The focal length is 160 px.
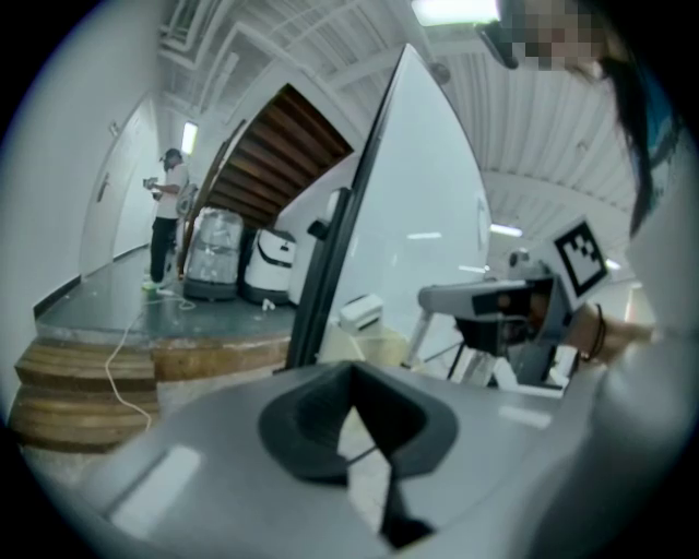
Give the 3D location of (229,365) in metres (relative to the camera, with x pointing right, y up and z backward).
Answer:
(-0.966, -0.685, -1.053)

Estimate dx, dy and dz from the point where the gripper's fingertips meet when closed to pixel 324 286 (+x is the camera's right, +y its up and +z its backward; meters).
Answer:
(-0.040, 0.045, -0.089)

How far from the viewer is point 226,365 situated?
1.031 meters

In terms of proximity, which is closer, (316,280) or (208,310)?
(316,280)

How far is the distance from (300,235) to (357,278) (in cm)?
235.3

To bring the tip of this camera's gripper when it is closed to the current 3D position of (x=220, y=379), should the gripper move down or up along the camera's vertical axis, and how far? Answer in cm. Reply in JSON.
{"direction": "down", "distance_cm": 73.0}

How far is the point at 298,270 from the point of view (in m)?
2.315

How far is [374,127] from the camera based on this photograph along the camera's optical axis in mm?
205

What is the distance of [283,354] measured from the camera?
148.0 centimetres

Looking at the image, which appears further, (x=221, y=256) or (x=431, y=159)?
(x=221, y=256)

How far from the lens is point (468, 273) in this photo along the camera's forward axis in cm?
63.8

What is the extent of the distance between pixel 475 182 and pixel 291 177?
241.5 centimetres

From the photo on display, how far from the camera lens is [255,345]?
3.974 ft

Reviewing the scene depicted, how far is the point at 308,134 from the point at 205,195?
170.7 centimetres

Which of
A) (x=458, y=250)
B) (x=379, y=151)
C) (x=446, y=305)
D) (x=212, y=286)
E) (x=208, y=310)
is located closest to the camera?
(x=446, y=305)

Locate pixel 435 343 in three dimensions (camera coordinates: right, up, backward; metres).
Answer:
(0.301, -0.228, -0.530)

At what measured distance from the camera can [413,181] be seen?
28.2 centimetres

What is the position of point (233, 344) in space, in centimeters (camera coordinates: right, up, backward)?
(-91.1, -50.3, -106.8)

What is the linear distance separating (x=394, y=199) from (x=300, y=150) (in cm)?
247.6

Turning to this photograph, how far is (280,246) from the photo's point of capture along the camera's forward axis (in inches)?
83.59

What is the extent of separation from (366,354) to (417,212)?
280mm

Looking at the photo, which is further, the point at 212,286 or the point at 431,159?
the point at 212,286

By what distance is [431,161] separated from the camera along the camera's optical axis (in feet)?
1.026

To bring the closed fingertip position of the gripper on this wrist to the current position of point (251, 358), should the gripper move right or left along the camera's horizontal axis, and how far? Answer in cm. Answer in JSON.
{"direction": "left", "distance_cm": 85.5}

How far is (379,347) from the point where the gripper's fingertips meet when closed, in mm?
120

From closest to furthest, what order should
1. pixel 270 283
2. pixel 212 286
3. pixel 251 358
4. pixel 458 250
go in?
pixel 458 250 → pixel 251 358 → pixel 212 286 → pixel 270 283

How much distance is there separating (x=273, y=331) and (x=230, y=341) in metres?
0.465
